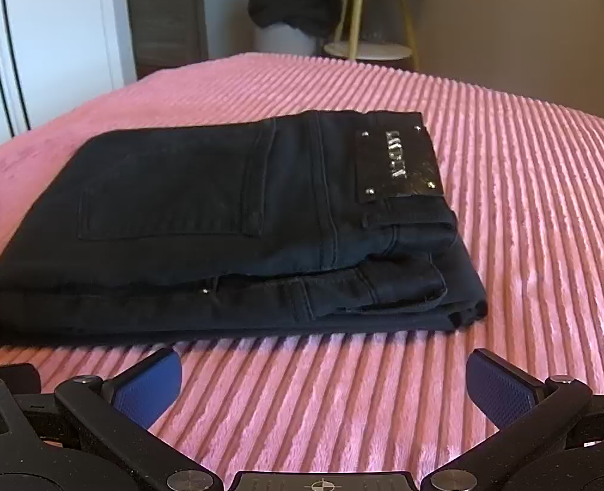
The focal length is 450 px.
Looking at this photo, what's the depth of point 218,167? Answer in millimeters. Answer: 314 millimetres
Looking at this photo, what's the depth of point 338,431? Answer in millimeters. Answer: 201 millimetres
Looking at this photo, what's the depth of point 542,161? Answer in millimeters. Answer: 444 millimetres
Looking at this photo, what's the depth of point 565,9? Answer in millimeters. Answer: 1256 millimetres
